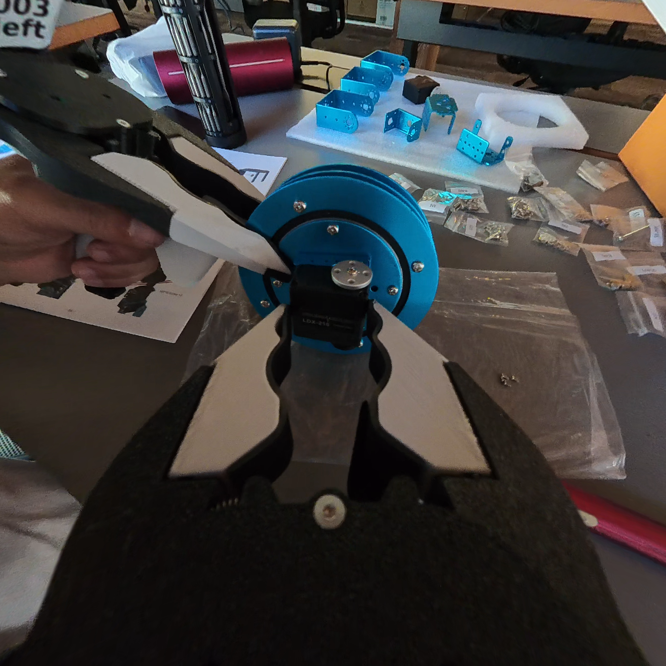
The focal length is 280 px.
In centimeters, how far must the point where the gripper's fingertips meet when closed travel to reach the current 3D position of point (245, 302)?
12.3

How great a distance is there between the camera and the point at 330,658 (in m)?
0.037

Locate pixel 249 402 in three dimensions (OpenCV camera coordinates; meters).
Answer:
(-0.023, 0.020, 0.079)

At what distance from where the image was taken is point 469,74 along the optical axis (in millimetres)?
2401

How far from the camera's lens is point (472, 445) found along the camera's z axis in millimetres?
67

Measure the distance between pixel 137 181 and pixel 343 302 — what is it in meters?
0.112

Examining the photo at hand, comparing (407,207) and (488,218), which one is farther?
(488,218)

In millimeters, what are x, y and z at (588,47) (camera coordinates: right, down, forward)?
(741, -828, 810)

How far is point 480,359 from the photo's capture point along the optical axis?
0.710 feet

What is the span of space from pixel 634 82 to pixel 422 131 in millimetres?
3425

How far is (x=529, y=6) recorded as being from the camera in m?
0.778

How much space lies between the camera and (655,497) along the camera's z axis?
0.168 metres

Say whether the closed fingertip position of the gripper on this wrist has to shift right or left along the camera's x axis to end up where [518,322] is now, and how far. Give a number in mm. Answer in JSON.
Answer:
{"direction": "right", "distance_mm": 155}

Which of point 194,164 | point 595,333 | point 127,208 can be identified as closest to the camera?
point 127,208

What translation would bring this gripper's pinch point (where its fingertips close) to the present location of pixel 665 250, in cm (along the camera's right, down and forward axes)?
(32.1, -6.5, 11.7)

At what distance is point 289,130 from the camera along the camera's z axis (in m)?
0.398

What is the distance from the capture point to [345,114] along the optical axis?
0.375 meters

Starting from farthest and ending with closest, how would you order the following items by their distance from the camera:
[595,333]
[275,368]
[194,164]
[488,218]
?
[488,218] → [595,333] → [194,164] → [275,368]

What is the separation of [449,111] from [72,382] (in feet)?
1.663

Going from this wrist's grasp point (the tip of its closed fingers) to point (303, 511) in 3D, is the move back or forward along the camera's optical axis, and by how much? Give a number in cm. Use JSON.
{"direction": "back", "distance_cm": 10.0}

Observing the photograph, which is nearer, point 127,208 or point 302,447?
point 127,208

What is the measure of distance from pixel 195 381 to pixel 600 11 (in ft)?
4.245

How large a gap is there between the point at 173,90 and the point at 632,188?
2.073ft

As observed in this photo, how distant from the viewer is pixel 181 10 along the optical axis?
0.276 meters

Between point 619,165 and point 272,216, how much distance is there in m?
0.465

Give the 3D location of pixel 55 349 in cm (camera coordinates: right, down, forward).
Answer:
(-22.5, 1.3, 22.6)

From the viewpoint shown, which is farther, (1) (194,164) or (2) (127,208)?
(1) (194,164)
